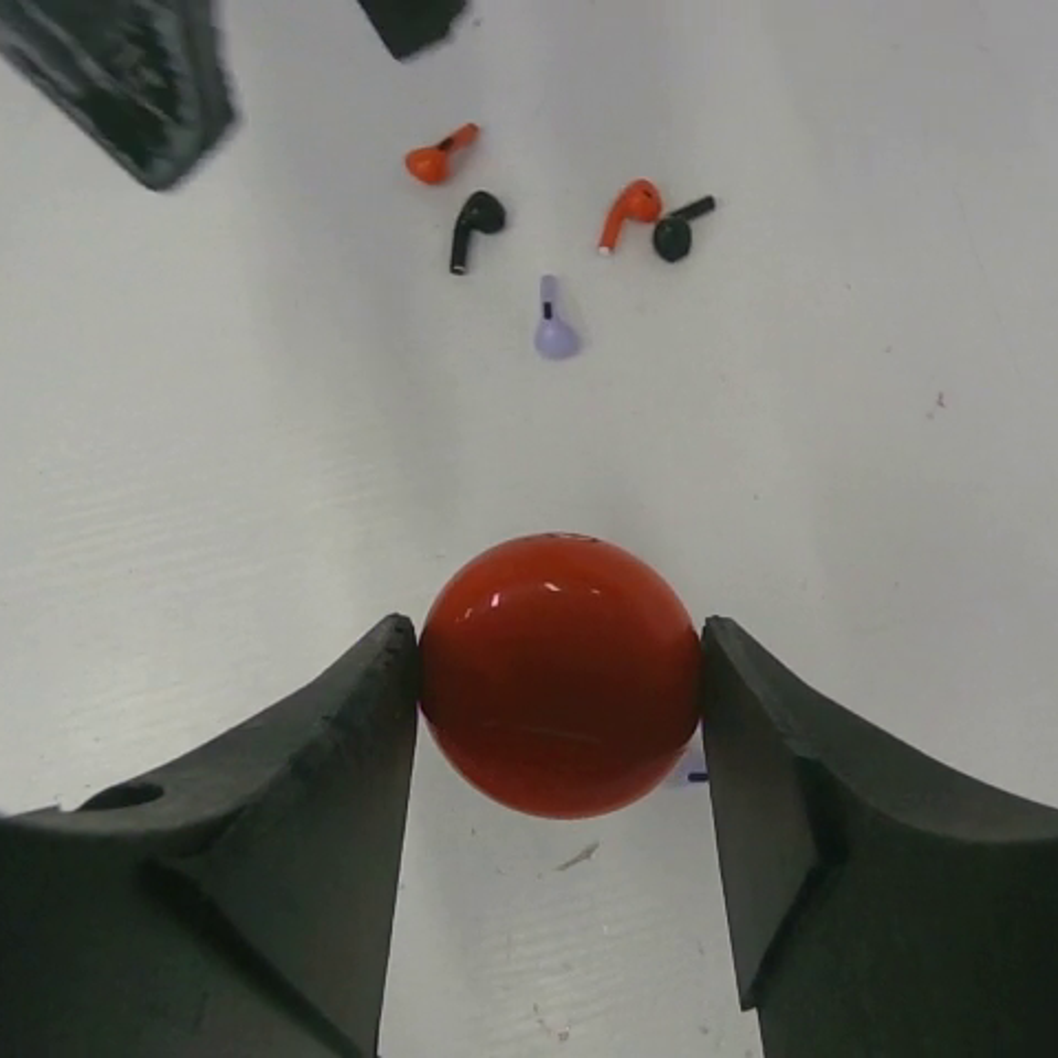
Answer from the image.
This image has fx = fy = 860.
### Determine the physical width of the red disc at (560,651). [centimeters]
4.4 centimeters

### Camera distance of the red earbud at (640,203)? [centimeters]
32.3 centimeters

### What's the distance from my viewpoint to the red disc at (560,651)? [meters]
0.133 meters

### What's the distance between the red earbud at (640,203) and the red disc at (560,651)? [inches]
9.4 inches

